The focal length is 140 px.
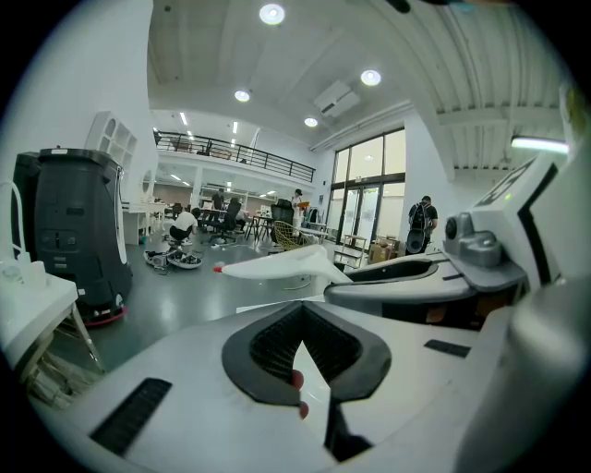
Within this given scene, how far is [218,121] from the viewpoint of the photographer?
4.462 m

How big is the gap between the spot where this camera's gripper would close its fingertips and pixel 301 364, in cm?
47.2

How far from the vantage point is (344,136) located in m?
4.759

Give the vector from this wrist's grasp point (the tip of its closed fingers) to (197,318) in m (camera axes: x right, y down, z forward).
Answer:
(-0.724, 0.539, 0.660)

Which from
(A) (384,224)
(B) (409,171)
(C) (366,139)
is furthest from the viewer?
(C) (366,139)

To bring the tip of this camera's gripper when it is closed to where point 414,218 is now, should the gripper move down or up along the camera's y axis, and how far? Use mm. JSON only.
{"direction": "up", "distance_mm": 332}

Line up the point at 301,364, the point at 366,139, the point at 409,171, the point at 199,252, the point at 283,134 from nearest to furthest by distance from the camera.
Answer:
the point at 301,364
the point at 199,252
the point at 409,171
the point at 366,139
the point at 283,134

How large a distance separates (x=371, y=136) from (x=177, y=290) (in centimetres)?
649.4

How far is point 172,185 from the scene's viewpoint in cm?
522.5

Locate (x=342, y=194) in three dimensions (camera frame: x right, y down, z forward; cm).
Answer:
(180.4, -166.8, 549.6)

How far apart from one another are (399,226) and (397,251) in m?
0.923

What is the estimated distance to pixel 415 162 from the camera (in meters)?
2.805

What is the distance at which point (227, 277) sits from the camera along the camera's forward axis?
146.9 cm

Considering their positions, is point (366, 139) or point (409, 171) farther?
point (366, 139)

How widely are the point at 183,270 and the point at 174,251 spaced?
0.985ft

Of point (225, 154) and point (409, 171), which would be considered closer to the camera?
point (409, 171)

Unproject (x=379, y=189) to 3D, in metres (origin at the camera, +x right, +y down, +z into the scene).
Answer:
(2.683, -1.481, 4.095)

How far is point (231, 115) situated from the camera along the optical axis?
163.44 inches

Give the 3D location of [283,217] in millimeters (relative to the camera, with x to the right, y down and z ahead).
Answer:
(-259, -309, 2475)

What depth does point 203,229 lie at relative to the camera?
152.87 inches

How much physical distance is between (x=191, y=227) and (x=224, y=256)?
1002 mm

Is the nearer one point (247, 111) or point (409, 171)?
point (409, 171)

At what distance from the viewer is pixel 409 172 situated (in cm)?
297.2

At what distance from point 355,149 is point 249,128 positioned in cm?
462.1

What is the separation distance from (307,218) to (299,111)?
4.541 meters

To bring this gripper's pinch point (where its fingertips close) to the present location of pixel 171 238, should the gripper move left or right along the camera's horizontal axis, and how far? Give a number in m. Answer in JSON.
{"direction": "left", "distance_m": 2.340}

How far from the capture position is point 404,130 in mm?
2940
